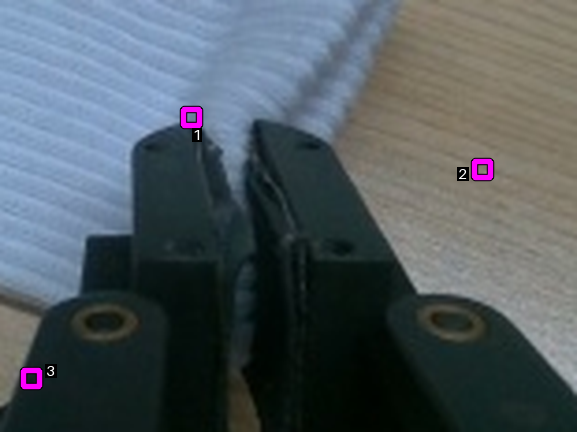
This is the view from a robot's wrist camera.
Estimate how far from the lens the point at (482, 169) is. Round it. Approx. 5 inches.
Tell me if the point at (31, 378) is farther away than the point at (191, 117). No.
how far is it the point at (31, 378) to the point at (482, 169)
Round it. Approx. 3 inches.
